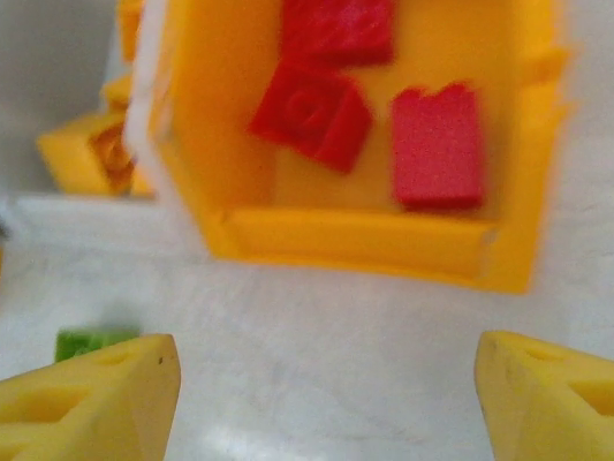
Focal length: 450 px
Compute the displacement from the fingertips to the orange-yellow bin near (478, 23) in the end-effector frame. Reply in plain English. -> I'd say 66 millimetres to the right, 50 millimetres up and 135 millimetres forward.
